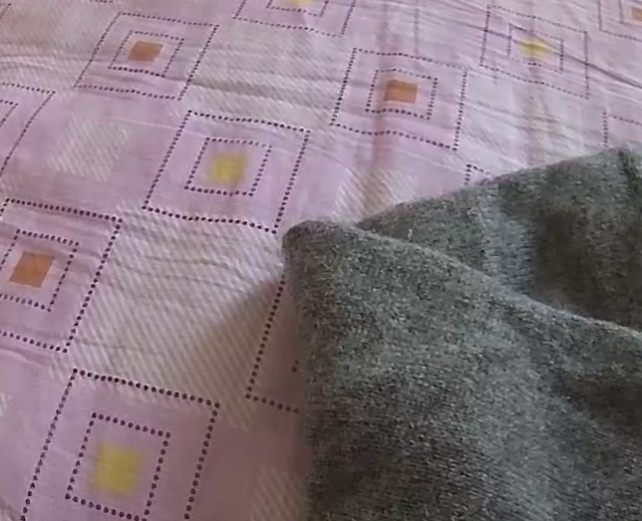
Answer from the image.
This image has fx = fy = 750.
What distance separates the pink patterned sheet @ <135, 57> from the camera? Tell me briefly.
Roughly 22.8 cm from the viewpoint.

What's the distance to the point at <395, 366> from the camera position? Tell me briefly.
It's roughly 14.2 cm from the lens.

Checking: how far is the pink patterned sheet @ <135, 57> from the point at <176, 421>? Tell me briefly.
Approximately 12.8 cm.

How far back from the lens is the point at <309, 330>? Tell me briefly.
The depth is 15.3 cm.

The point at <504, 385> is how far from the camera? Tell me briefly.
It's 14.3 cm away.

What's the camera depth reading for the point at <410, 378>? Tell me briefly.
About 14.0 cm.

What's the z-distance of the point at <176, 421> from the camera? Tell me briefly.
Around 15.5 cm.

